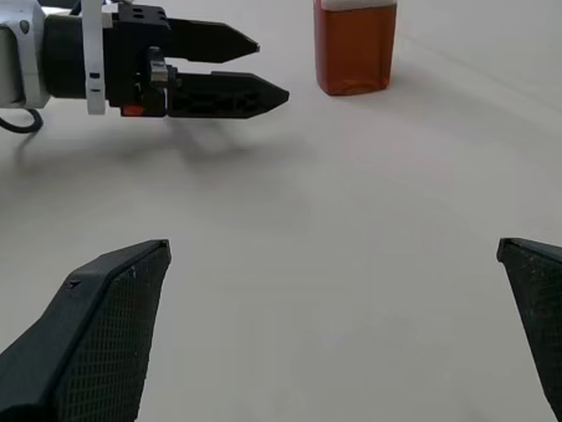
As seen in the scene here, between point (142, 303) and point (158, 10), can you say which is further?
point (158, 10)

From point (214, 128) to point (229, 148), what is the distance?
0.111 ft

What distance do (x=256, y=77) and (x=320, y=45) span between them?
8.9 cm

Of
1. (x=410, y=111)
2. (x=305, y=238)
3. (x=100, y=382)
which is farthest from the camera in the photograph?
(x=410, y=111)

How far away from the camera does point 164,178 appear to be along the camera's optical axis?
0.301m

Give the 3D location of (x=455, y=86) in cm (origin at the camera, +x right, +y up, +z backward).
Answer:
(13.2, 9.5, -37.2)

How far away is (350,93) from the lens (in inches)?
15.10

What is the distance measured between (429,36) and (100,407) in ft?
1.499

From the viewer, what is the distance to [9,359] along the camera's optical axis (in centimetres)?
6.2

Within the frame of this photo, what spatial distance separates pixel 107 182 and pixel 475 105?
25.3 cm

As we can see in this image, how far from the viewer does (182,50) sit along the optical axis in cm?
32.5

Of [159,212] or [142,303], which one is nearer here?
[142,303]

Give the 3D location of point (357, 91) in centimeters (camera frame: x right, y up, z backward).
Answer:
(5.9, 9.3, -38.3)

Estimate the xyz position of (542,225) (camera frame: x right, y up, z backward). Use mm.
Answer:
(127, -7, -240)

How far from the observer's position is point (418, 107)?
0.349 metres

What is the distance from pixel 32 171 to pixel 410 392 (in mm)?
269

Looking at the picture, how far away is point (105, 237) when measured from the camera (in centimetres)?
26.2

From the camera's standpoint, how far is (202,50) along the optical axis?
0.334 meters

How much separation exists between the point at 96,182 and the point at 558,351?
0.276m

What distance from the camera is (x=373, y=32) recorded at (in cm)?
36.1

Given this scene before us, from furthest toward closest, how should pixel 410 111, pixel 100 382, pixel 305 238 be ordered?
pixel 410 111 > pixel 305 238 > pixel 100 382

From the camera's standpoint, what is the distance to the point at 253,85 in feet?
0.991

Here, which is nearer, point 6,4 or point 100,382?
point 100,382
